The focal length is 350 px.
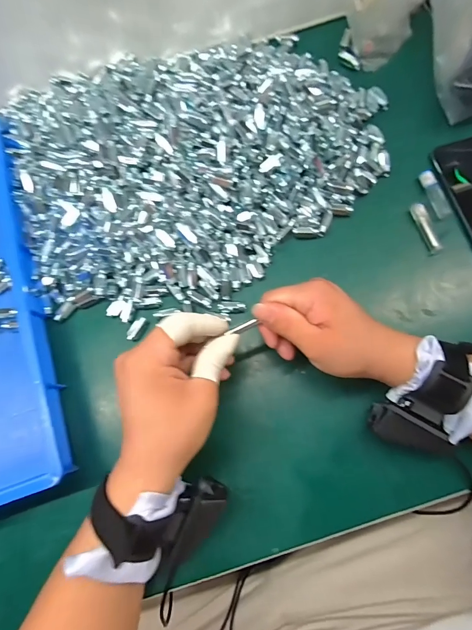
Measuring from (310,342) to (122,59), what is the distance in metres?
0.40

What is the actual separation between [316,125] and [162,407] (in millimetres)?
336

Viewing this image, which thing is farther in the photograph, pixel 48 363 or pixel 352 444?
pixel 48 363

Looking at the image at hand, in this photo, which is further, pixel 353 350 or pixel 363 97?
pixel 363 97

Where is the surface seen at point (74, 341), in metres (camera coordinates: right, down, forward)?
(-0.179, 0.030, 0.392)

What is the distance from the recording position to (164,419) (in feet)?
0.81

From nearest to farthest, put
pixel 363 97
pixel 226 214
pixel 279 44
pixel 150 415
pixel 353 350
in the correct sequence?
1. pixel 150 415
2. pixel 353 350
3. pixel 226 214
4. pixel 363 97
5. pixel 279 44

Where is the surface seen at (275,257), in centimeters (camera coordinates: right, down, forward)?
(4.4, -6.3, 38.4)

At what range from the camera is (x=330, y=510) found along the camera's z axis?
1.038 feet

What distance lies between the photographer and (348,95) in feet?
1.36

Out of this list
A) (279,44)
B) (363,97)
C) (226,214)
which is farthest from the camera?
(279,44)

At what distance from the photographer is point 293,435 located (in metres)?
0.34

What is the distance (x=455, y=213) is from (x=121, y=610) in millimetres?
483

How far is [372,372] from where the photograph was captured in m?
0.29

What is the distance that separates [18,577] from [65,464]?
10.5cm

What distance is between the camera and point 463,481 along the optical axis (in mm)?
303

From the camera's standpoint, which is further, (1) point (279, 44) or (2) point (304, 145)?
(1) point (279, 44)

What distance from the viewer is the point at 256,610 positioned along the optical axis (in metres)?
0.42

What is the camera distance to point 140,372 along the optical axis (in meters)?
0.25

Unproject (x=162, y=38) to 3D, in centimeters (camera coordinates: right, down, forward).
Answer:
(-9.2, -34.7, 44.8)

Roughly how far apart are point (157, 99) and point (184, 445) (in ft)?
1.16

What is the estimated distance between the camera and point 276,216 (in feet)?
1.24

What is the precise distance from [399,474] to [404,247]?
0.23 metres
